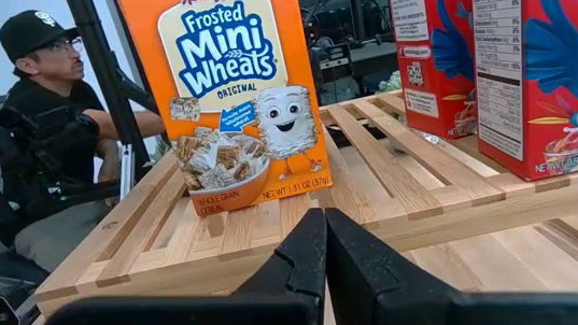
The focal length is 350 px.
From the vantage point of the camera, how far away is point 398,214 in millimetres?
145

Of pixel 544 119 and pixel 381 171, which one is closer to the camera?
pixel 544 119

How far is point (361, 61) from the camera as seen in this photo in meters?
1.146

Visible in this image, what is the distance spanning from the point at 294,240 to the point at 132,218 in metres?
0.150

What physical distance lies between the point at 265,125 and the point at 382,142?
0.096 m

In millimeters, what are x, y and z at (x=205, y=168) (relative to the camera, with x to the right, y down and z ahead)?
(-42, 3, 177)

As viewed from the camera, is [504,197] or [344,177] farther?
[344,177]

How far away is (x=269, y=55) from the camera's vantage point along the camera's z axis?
0.527 feet

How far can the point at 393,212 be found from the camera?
0.148 m

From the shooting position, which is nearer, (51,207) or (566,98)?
(566,98)

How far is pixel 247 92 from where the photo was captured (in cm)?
16.6

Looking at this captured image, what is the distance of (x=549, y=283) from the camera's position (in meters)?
0.300

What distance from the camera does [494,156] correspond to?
168mm

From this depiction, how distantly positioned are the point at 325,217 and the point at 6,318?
460 millimetres

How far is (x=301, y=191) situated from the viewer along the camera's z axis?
0.186 meters

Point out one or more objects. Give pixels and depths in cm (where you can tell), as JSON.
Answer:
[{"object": "seated person", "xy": [53, 67]}, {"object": "orange box", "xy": [234, 86], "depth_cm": 16.5}]

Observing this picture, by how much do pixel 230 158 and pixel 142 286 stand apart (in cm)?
7.0

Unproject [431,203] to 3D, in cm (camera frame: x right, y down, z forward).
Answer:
(6.1, 1.8, 14.7)
